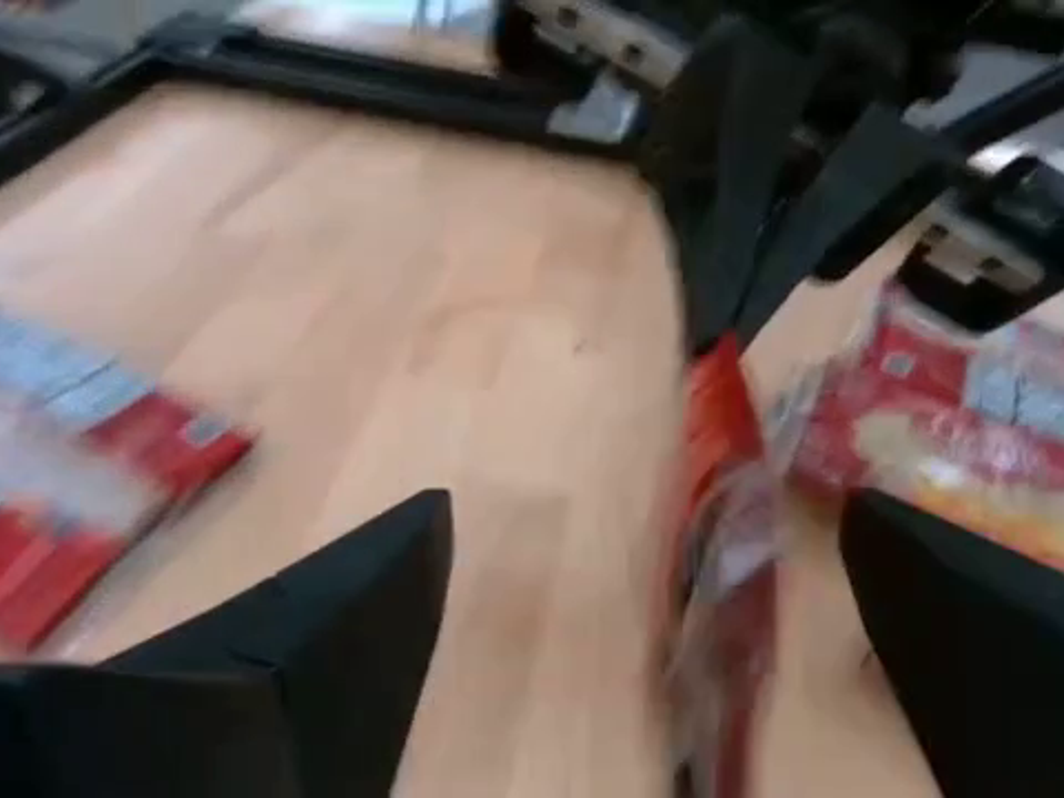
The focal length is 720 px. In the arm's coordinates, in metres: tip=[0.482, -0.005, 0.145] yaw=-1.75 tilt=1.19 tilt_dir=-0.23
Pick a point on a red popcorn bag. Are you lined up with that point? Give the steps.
Red popcorn bag: at (111, 406)
Where the gripper would land if lowered straight down: below the picture
Gap right in the picture ≈ -0.181 m
Gap up in the picture ≈ 0.139 m
Picture right, in the arm's axes = (cos(yaw), sin(yaw)) = (cos(-1.75), sin(-1.75)) = (-0.178, -0.984)
Picture up, in the arm's axes = (-sin(yaw), cos(yaw)) = (0.984, -0.178)
Move = gap right × picture right + gap up × picture up = -0.181 × (-0.178, -0.984) + 0.139 × (0.984, -0.178) = (0.169, 0.153) m
New position = tip + move = (0.482, -0.005) + (0.169, 0.153) = (0.651, 0.148) m
Length of the move = √(0.169² + 0.153²) = 0.228 m
Lined up (within 0.02 m)? 0.228 ≥ 0.02, so no
